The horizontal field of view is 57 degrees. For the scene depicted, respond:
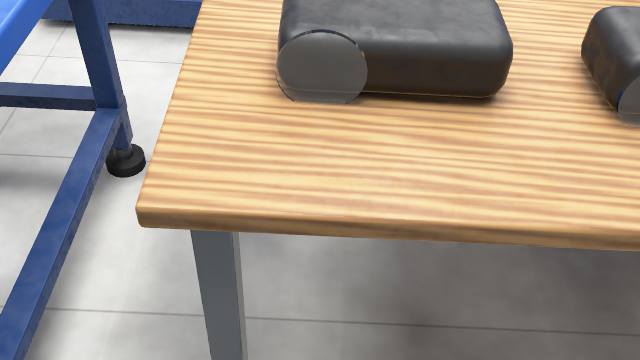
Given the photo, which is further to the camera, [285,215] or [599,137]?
[599,137]

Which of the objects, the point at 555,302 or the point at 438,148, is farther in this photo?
the point at 555,302

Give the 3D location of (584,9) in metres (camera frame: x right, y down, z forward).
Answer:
(0.613, -0.395, 1.370)

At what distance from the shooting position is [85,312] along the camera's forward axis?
1.62m

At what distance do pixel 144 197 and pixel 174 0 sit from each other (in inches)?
71.50

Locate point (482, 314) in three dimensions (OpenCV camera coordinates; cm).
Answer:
(46.0, 38.1, 167.4)

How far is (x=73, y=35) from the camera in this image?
258.1cm

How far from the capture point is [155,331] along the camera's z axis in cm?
158.6

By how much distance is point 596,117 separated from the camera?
108.2 centimetres

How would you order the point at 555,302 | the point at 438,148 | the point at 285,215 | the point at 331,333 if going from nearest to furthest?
the point at 285,215 < the point at 438,148 < the point at 331,333 < the point at 555,302

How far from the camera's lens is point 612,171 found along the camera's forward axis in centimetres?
98.0

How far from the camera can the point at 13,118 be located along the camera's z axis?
7.125ft

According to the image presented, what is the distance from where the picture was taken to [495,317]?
1.67 m

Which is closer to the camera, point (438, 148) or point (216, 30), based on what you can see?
point (438, 148)

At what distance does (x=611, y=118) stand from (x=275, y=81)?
62.2cm

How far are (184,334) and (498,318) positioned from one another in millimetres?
870

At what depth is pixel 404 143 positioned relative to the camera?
100.4 cm

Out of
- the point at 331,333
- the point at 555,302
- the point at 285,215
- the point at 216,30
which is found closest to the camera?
the point at 285,215

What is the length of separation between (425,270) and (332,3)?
965mm

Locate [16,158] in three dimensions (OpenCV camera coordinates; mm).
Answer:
(-1039, -74, 2025)

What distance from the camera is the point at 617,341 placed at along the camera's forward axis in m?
1.63

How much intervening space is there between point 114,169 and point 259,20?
0.94 meters

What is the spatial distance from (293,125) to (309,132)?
0.107ft
